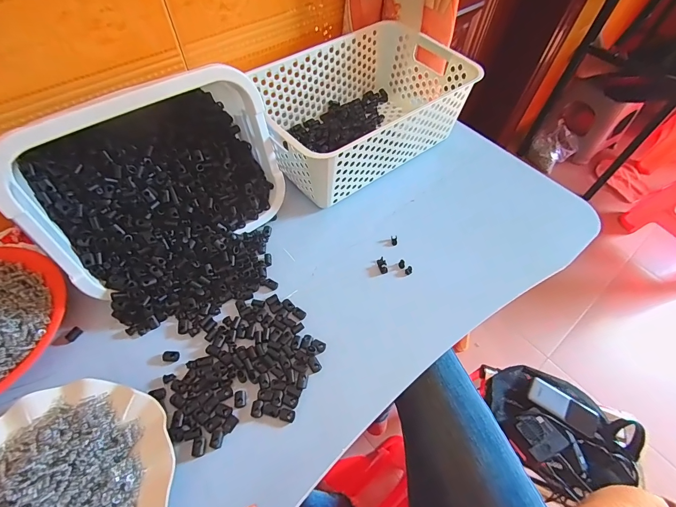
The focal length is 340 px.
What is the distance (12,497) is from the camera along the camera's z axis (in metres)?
0.258

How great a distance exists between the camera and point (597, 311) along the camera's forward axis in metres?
1.446

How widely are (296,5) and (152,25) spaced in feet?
0.680

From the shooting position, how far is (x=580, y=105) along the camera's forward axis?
1.417 meters

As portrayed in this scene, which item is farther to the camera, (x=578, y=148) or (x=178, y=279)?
(x=578, y=148)

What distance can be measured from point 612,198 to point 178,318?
165.3cm

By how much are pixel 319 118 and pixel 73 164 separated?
0.359 m

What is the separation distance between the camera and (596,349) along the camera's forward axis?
1522 mm

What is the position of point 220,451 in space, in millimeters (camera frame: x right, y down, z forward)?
(-108, 183, 312)

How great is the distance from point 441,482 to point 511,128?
1372mm

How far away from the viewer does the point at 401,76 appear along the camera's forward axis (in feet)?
1.932

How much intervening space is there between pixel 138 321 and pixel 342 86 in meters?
0.468

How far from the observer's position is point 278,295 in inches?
15.95

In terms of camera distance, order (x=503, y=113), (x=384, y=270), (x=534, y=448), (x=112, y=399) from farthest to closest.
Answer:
(x=503, y=113) → (x=534, y=448) → (x=384, y=270) → (x=112, y=399)

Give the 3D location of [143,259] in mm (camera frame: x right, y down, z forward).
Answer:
(-214, 7, 372)

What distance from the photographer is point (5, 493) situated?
260 millimetres

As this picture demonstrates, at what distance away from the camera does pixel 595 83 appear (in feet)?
4.365

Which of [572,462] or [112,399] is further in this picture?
[572,462]

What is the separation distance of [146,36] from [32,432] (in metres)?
0.425

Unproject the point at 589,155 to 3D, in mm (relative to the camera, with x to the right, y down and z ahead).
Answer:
(1057, -411, 1425)

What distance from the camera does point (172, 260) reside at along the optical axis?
0.389 metres

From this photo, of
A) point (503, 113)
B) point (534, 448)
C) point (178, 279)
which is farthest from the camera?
point (503, 113)

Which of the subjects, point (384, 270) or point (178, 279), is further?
point (384, 270)
